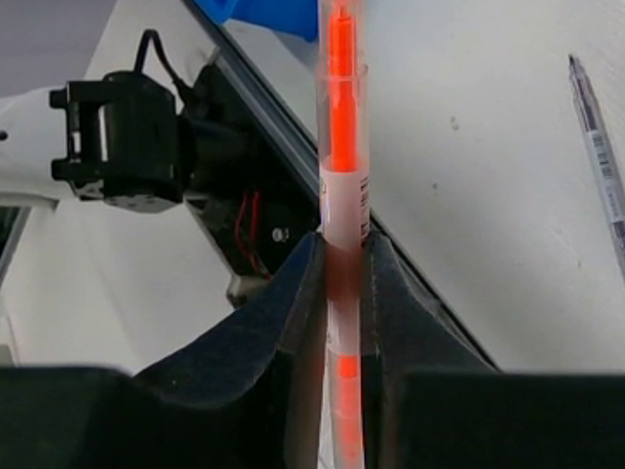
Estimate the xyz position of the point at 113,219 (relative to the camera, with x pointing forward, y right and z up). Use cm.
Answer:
(71.9, -20.4, 1.7)

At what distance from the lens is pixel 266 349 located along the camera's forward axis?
8.7 centimetres

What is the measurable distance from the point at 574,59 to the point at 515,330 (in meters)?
0.15

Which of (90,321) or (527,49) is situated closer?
(527,49)

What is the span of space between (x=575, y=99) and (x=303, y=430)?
1.024 feet

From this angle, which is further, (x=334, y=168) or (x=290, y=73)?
(x=290, y=73)

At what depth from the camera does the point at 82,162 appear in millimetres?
427

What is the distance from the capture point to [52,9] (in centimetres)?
69.1

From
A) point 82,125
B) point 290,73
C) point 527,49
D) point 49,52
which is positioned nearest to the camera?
point 527,49

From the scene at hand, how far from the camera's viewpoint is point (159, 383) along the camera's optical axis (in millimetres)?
74

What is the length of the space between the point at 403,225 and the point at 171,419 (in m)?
0.39

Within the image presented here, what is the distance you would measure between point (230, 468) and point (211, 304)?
539 mm

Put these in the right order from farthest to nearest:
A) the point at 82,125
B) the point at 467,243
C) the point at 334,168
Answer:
the point at 82,125
the point at 467,243
the point at 334,168

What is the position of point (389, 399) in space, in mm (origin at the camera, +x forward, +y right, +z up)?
(34, 4, -8)

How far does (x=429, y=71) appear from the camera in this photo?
41.7 cm

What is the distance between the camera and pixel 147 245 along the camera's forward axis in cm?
66.6

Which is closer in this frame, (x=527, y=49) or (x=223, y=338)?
(x=223, y=338)

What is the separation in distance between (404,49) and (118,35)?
399 millimetres

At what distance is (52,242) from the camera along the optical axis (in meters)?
0.83

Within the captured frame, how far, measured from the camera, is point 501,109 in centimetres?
37.8

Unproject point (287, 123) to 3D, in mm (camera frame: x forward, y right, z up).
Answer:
(519, -19, 86)

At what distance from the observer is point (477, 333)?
39.0cm

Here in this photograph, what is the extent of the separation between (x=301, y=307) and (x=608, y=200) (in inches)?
10.67
